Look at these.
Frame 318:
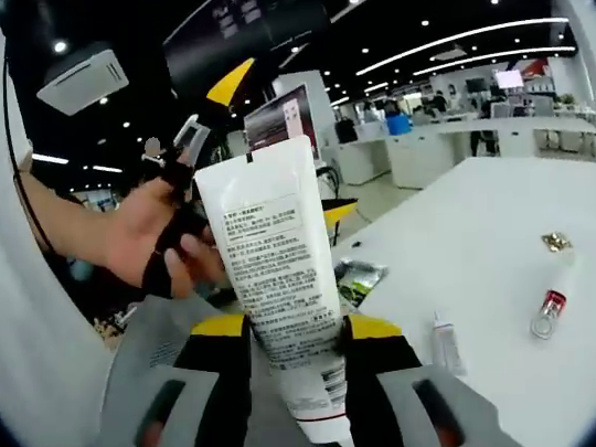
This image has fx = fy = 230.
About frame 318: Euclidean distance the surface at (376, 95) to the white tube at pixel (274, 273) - 6.01m
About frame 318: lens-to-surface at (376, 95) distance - 4.85m
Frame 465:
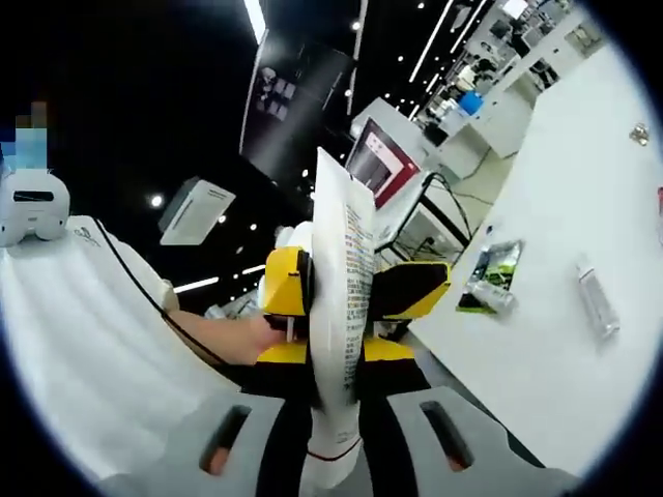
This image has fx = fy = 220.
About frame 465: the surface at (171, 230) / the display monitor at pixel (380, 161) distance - 2.48m
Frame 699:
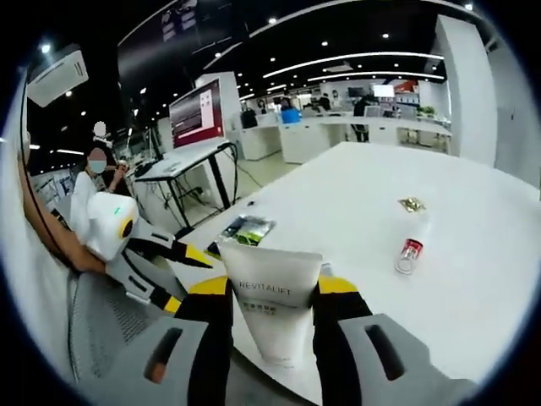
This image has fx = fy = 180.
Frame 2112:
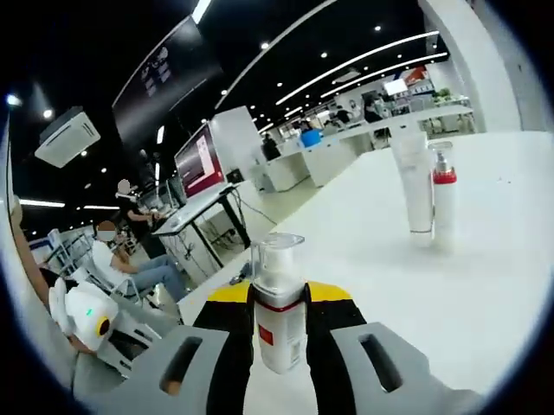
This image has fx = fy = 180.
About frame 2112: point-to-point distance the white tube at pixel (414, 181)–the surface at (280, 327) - 0.24m
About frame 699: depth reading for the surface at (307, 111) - 4.15m
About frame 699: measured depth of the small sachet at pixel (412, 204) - 0.37m
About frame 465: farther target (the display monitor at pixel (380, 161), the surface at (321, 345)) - the display monitor at pixel (380, 161)
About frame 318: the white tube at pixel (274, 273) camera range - 0.10m
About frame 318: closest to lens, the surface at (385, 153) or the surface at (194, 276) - the surface at (194, 276)
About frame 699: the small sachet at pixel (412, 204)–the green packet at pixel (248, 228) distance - 0.44m
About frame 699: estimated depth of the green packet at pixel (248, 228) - 0.42m
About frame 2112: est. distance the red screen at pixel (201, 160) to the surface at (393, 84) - 4.91m
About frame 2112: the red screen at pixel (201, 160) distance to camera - 0.63m
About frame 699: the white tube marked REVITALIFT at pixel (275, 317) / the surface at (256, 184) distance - 2.57m
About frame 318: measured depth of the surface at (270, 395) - 0.24m
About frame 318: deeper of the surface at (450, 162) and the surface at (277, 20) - the surface at (450, 162)
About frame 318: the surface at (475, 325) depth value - 0.22m
